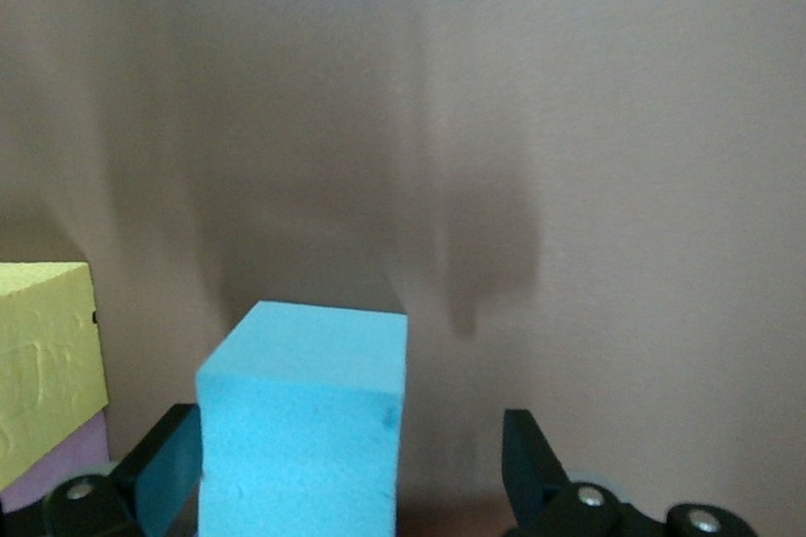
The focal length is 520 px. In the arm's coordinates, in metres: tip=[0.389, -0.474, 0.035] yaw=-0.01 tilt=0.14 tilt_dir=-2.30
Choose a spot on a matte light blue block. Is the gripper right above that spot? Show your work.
Matte light blue block: at (304, 436)
Where the gripper would land: (352, 435)
Gap right in the image ≈ -0.009 m
Gap up in the image ≈ 0.013 m
Image right, in the arm's axes = (cos(yaw), sin(yaw)) = (cos(-0.01), sin(-0.01)) = (1.000, -0.010)
Image up, in the arm's axes = (-sin(yaw), cos(yaw)) = (0.010, 1.000)
Move = gap right · image right + gap up · image up = -0.009 · (1.000, -0.010) + 0.013 · (0.010, 1.000) = (-0.009, 0.013) m
New position = tip + move = (0.389, -0.474) + (-0.009, 0.013) = (0.380, -0.461) m
Length of the move = √((-0.009)² + 0.013²) = 0.016 m
Lined up (within 0.02 m)? 0.016 < 0.02, so yes
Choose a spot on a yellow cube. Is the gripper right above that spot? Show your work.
Yellow cube: at (27, 370)
Where the gripper would land: (352, 435)
Gap right in the image ≈ -0.112 m
Gap up in the image ≈ 0.018 m
Image right, in the arm's axes = (cos(yaw), sin(yaw)) = (cos(-0.01), sin(-0.01)) = (1.000, -0.010)
Image up, in the arm's axes = (-sin(yaw), cos(yaw)) = (0.010, 1.000)
Move = gap right · image right + gap up · image up = -0.112 · (1.000, -0.010) + 0.018 · (0.010, 1.000) = (-0.112, 0.019) m
New position = tip + move = (0.389, -0.474) + (-0.112, 0.019) = (0.277, -0.455) m
Length of the move = √((-0.112)² + 0.019²) = 0.114 m
Lined up (within 0.02 m)? 0.114 ≥ 0.02, so no
